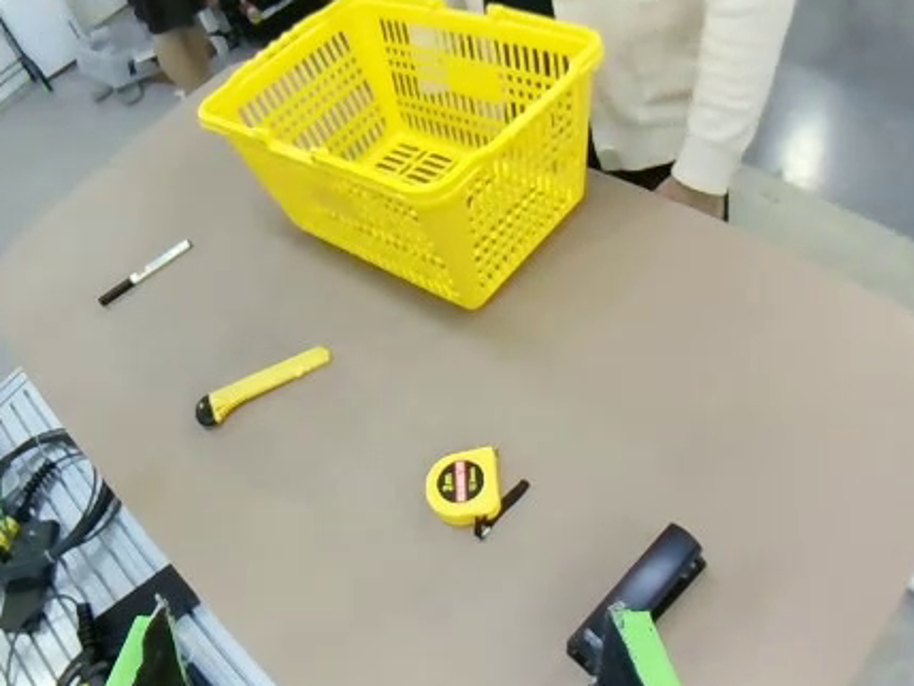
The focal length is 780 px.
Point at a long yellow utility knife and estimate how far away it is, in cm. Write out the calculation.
Pixel: (216, 405)
Endpoints: (197, 418), (321, 348)
Size in the image = sqrt((321 - 197)^2 + (418 - 348)^2) = 142 px
Actual size ≈ 14.0 cm
Depth = focal length * actual size / size in the image = 780 * 14.0 / 142 = 76.9 cm
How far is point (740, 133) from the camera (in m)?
0.695
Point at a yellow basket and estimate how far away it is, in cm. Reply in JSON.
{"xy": [414, 128], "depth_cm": 90.5}
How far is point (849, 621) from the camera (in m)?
0.470
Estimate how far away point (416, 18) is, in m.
0.770
